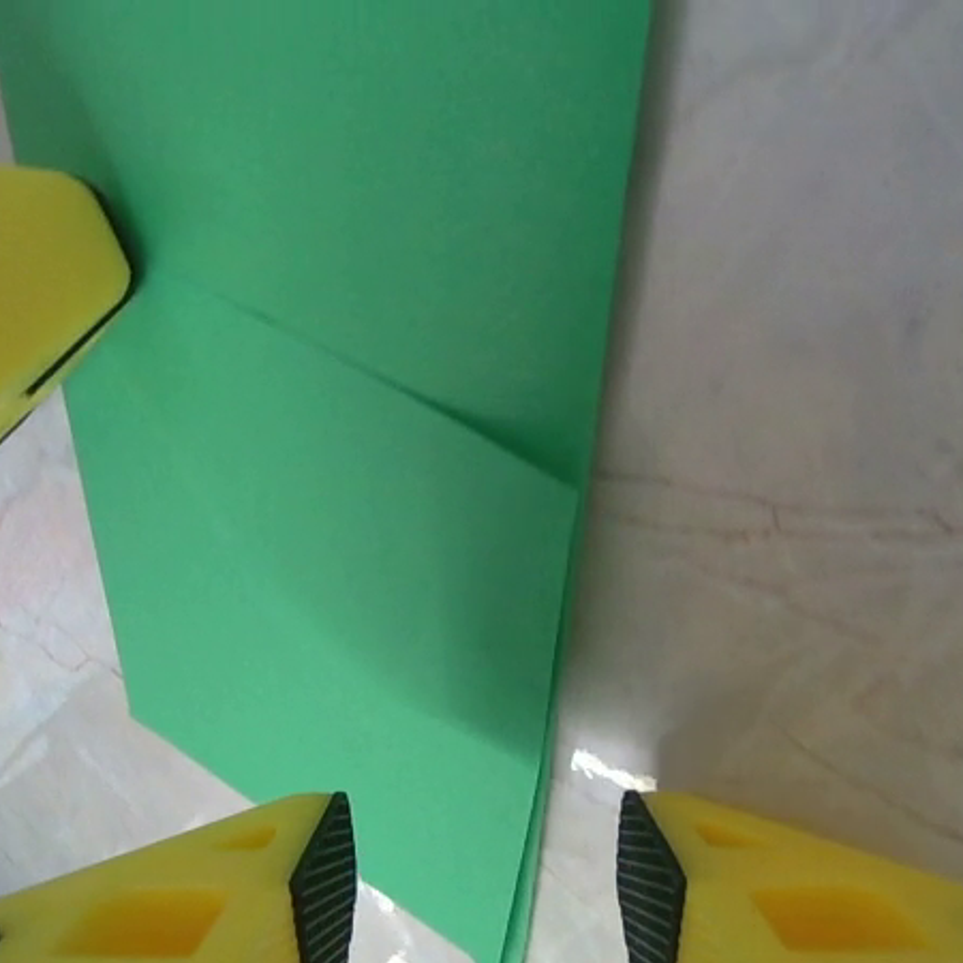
the paper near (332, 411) left/right of gripper: left
end effector to the paper axial: 1.1 inches
gripper-frame vertical shift to the paper: up 1.6 inches
